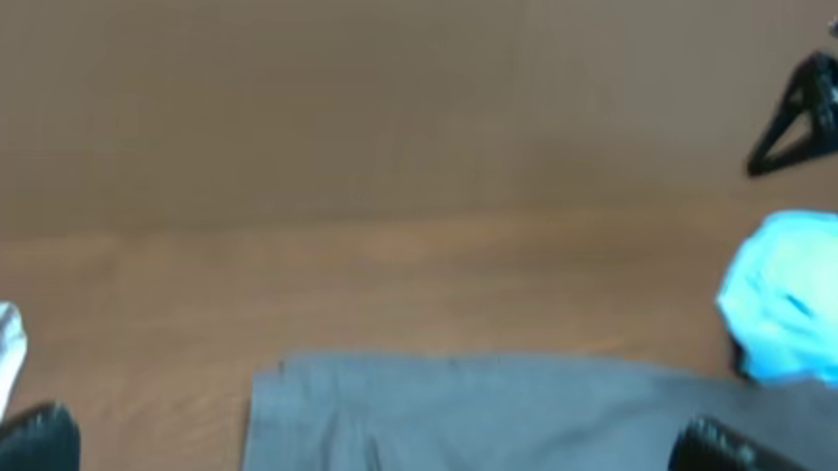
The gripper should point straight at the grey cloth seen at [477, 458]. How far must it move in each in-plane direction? right by 0.076 m and down by 0.309 m
